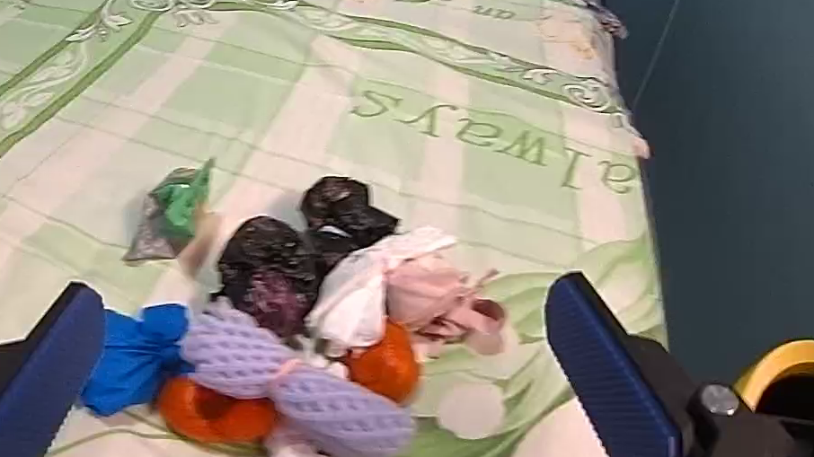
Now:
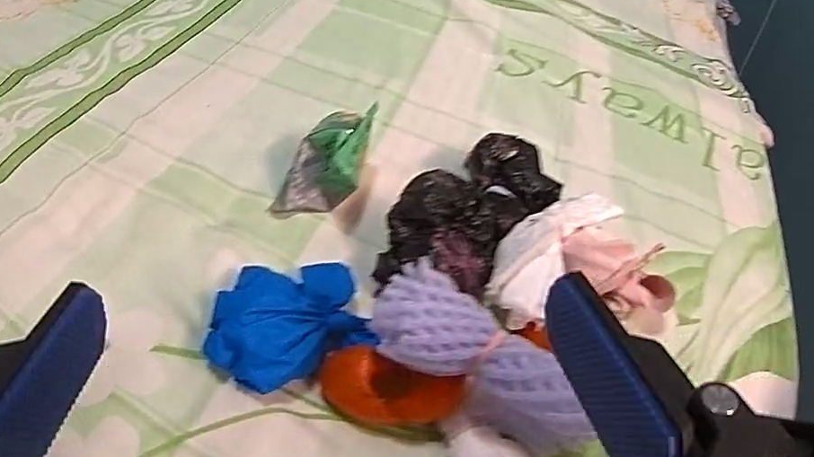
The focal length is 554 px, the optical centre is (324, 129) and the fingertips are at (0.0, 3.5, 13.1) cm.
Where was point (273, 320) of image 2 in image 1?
[113, 354]
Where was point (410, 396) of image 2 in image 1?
[226, 417]
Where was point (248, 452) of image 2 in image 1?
out of view
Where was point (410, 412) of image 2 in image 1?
[230, 431]
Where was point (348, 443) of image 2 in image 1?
out of view
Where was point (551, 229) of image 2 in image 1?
[372, 263]
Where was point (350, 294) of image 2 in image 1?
[184, 331]
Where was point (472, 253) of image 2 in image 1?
[290, 290]
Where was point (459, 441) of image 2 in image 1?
[278, 456]
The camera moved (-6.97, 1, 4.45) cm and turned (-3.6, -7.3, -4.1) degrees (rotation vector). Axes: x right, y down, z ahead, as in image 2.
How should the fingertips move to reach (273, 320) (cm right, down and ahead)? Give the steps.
Same point in image 1: (113, 354)
Lens distortion: too large to triangulate
Estimated depth ≈ 26.8 cm
Right of the camera ≈ -2.6 cm
Down from the camera ≈ 9.7 cm
From the fingertips = (right, down, depth) − fingertips = (-2.6, 9.7, 26.8) − (0.0, 3.5, 13.1) = (-2.6, 6.2, 13.7) cm
Would closing now pinch that exact spot? no
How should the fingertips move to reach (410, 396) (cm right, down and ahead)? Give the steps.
Same point in image 1: (226, 417)
Lens distortion: too large to triangulate
Estimated depth ≈ 24.3 cm
Right of the camera ≈ 4.1 cm
Down from the camera ≈ 12.9 cm
From the fingertips = (right, down, depth) − fingertips = (4.1, 12.9, 24.3) − (0.0, 3.5, 13.1) = (4.1, 9.4, 11.2) cm
Would closing now pinch that exact spot? no
